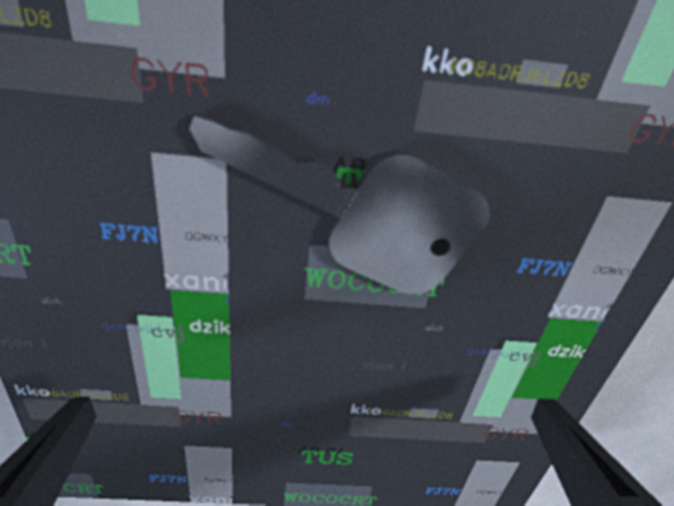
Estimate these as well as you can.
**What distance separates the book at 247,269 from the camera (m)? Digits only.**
0.086

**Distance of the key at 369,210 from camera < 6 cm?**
nope

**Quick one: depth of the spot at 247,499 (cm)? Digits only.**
13.1

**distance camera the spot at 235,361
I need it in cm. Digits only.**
9.9

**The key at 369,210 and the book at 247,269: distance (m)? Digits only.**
0.028

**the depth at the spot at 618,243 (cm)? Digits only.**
8.6

